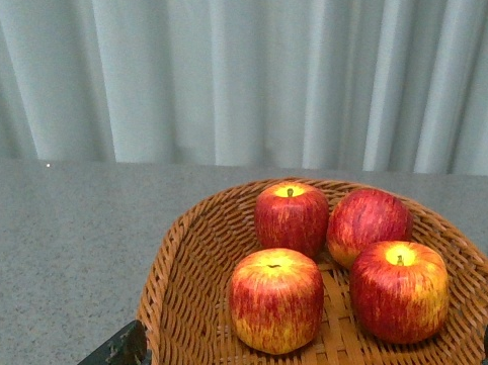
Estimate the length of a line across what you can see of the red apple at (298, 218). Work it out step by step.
Actual span ≈ 6.4 cm
Endpoints: (255, 210), (327, 224)
Apparent span = √((327 − 255)² + (224 − 210)²) = 73 px
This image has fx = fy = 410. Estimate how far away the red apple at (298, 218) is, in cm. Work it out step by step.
Depth = focal length × actual span / apparent span = 410 × 6.4 / 73 = 35.9 cm
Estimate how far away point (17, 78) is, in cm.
59.3
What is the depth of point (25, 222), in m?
0.473
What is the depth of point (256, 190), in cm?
40.4
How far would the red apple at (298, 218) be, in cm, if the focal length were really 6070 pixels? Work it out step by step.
Depth = focal length × actual span / apparent span = 6070 × 6.4 / 73 = 532.2 cm
